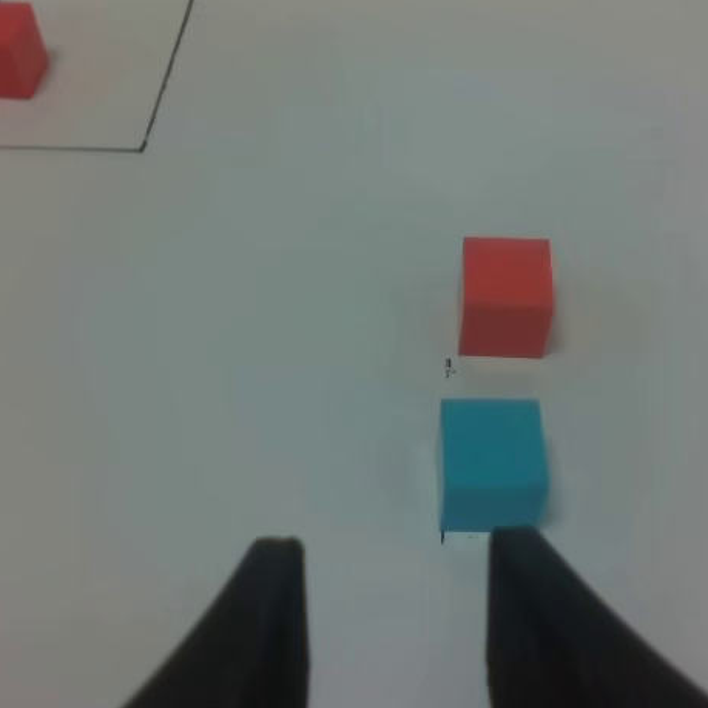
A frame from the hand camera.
Reading the picture upward from its lower edge, which comes last, the blue block at pixel (494, 449) or the red cube at pixel (506, 283)? The red cube
If the image is revealed gradually from the bottom up, which of the red cube at pixel (506, 283) or the blue block at pixel (494, 449) appears first? The blue block
